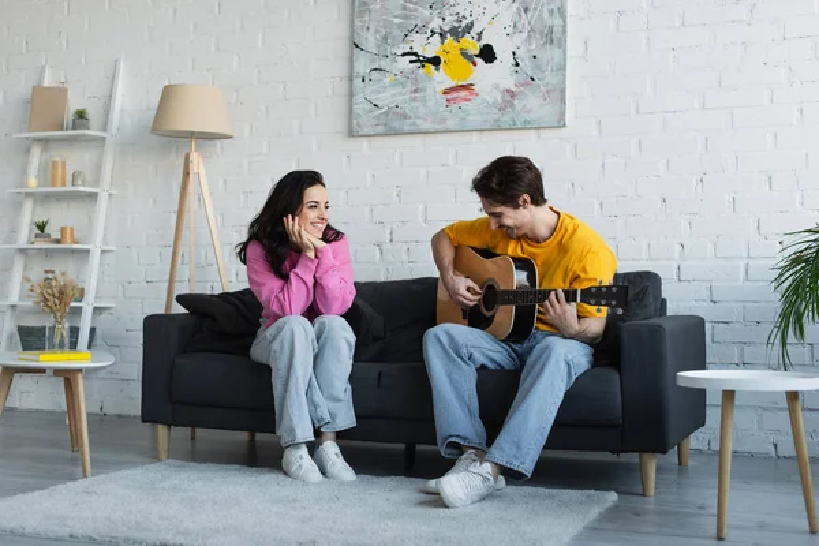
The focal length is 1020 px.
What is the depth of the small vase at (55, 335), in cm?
363.5
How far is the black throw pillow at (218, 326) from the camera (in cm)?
380.7
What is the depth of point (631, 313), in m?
3.29
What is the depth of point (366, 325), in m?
3.64
